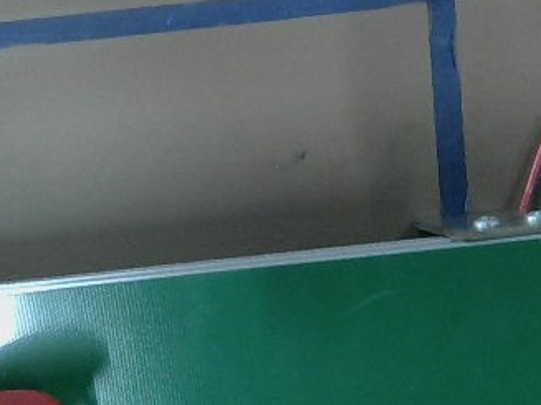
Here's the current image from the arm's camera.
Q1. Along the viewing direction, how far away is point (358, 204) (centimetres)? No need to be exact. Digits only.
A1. 29

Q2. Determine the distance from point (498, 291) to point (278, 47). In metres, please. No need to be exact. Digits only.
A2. 0.12

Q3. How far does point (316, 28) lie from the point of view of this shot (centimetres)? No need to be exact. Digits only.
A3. 29

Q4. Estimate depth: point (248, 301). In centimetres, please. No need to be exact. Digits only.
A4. 22

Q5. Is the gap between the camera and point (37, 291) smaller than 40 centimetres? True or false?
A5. True

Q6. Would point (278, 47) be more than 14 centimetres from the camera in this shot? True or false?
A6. True

